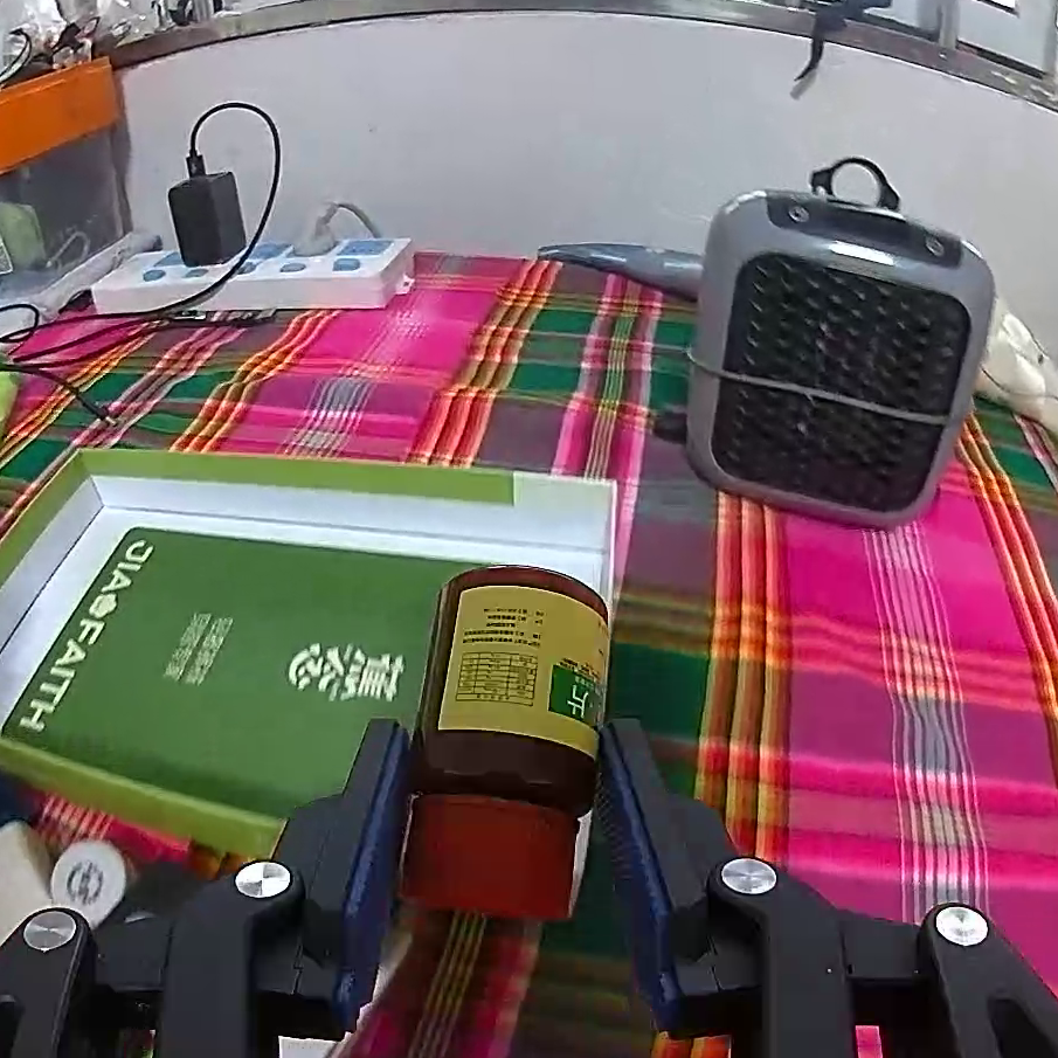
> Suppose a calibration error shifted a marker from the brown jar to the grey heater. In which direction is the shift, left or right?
Right.
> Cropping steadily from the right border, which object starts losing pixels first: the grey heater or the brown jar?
The grey heater.
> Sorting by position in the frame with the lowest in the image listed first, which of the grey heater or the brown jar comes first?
The brown jar.
